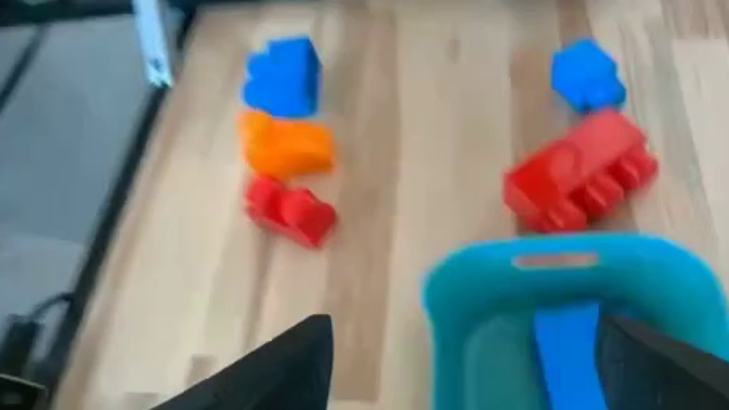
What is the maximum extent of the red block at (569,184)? approx. 101mm
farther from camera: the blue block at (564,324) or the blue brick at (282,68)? the blue brick
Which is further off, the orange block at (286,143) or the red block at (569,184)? the orange block
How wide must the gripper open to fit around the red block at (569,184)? approx. 59mm
